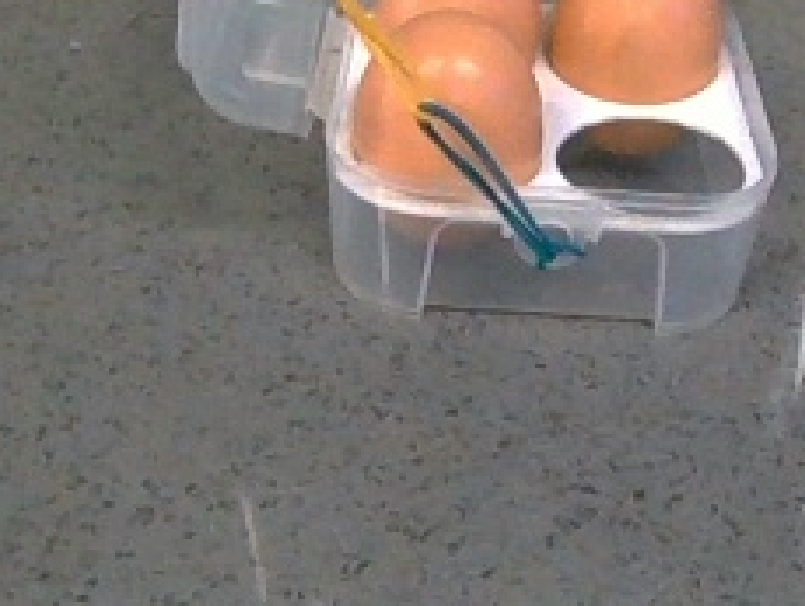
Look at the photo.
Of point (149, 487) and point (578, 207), point (149, 487) is lower.
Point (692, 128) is 36 mm above the table.
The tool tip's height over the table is 130 mm.
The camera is 203 mm above the table.
